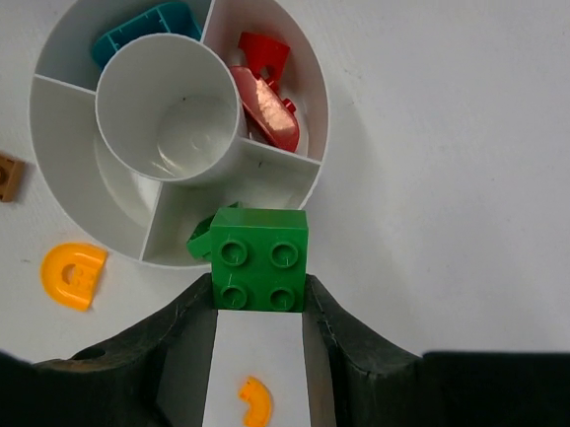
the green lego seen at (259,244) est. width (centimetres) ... 3.2
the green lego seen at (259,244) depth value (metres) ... 0.130
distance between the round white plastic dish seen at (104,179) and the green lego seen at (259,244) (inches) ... 6.7
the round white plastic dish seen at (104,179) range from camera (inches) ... 10.0
